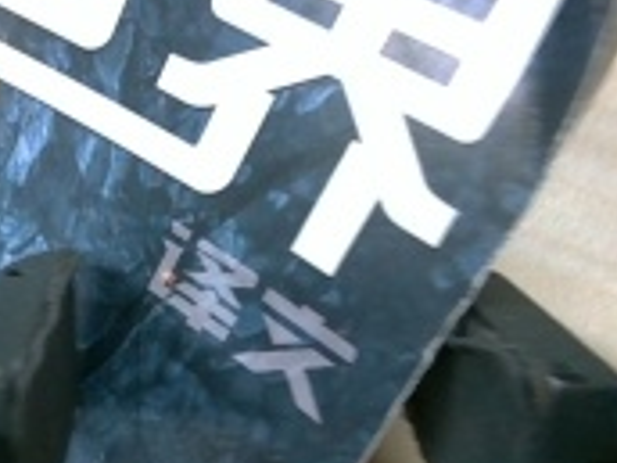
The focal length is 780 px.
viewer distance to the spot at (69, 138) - 10.4 centimeters.
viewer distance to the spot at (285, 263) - 8.6 centimeters.
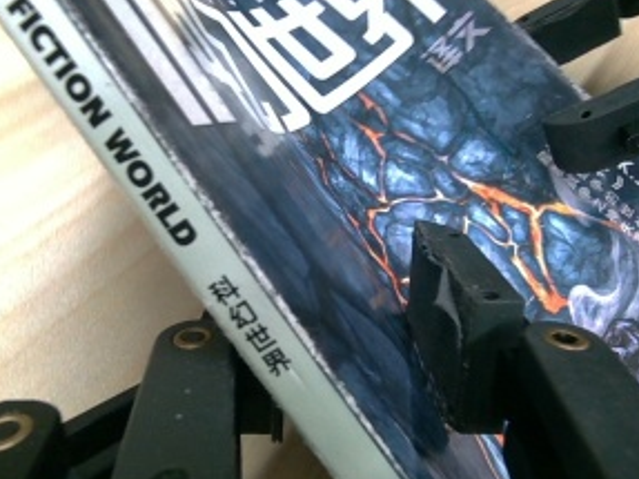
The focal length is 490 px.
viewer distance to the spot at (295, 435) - 10.9 centimeters.
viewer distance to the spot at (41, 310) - 10.6 centimeters.
